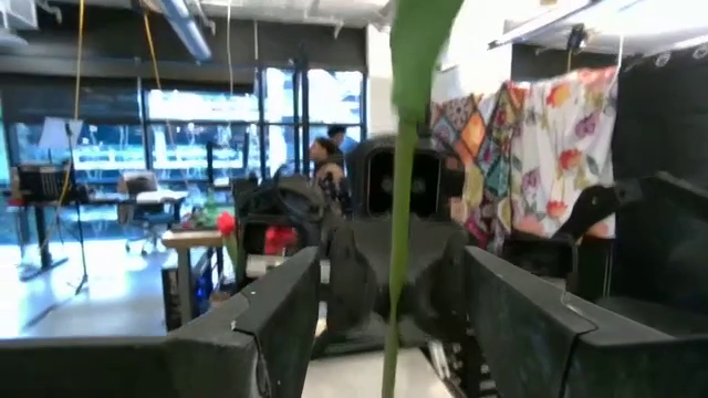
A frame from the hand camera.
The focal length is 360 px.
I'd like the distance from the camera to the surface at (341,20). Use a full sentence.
The camera depth at the surface at (341,20) is 4.49 metres.
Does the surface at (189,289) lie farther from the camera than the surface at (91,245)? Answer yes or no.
no
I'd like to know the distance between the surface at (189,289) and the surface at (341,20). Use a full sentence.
The Euclidean distance from the surface at (189,289) to the surface at (341,20) measures 3.85 metres.
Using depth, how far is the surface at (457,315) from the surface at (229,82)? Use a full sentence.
The distance of the surface at (457,315) from the surface at (229,82) is about 4.60 metres.
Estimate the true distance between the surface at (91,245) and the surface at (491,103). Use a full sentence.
The surface at (491,103) lies at a distance from the surface at (91,245) of about 4.35 metres.
